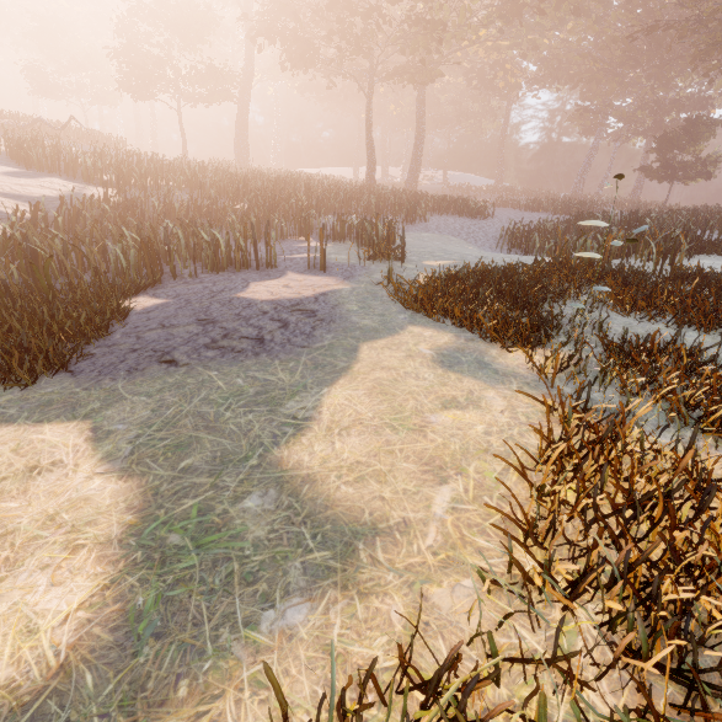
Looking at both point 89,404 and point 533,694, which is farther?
point 89,404

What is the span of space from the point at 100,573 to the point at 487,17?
127 ft

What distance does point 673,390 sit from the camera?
4.40 m

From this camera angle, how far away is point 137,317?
6.54m

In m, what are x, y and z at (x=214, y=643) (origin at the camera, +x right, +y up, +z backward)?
(-0.74, -1.42, -2.03)

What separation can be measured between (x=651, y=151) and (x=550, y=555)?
1822 inches

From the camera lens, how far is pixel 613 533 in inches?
98.4

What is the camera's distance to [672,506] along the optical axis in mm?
2451

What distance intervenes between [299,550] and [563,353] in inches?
192

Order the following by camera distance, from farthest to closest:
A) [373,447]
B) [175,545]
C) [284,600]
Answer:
[373,447] > [175,545] > [284,600]

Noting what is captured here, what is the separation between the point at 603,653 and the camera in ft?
6.77

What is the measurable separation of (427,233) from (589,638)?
20376 mm

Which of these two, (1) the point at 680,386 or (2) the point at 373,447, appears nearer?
(2) the point at 373,447

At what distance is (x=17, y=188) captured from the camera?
13873 mm

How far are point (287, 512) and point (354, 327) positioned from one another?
390 centimetres

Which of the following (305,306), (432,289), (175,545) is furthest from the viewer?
(432,289)

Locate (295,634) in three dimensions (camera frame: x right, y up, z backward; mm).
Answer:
(-340, -1410, -2085)

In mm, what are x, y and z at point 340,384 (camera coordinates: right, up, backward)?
(-247, -263, -4587)

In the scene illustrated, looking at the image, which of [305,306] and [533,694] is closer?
[533,694]

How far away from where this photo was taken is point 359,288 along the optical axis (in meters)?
8.65

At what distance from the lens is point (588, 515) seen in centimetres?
291

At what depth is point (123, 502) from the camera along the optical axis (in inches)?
113

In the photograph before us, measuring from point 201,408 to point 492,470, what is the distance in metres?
2.85
